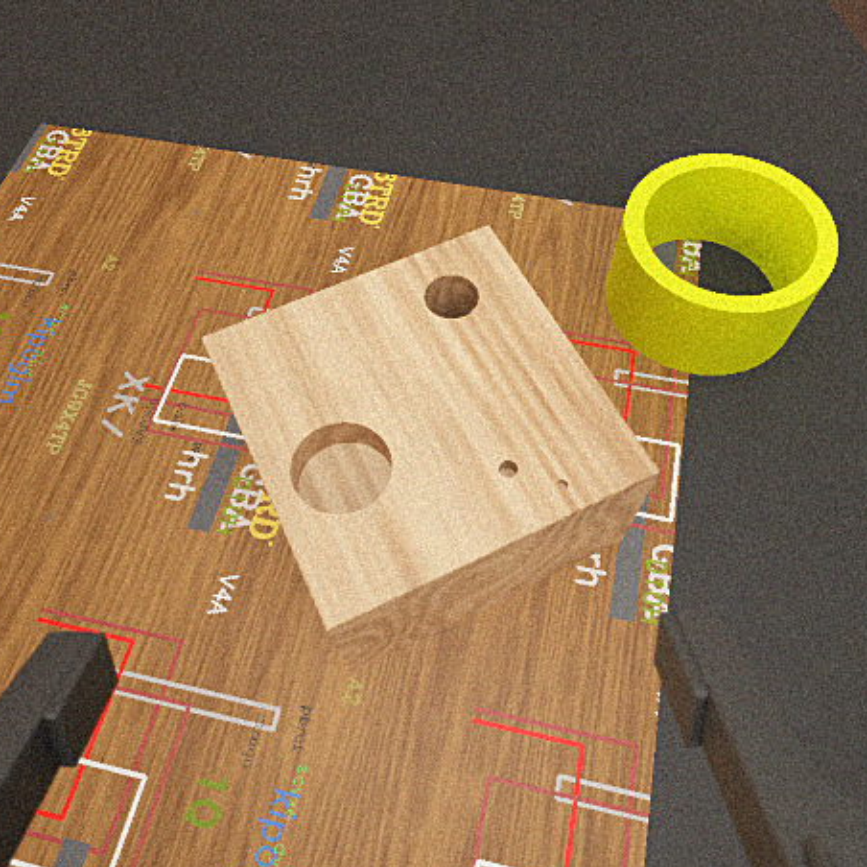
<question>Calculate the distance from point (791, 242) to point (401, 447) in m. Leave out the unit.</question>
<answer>0.224</answer>
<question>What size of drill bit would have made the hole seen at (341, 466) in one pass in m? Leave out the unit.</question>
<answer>0.036</answer>
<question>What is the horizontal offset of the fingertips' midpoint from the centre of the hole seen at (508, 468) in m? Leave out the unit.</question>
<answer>0.096</answer>
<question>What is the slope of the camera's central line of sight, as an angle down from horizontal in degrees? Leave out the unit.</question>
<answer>61</answer>
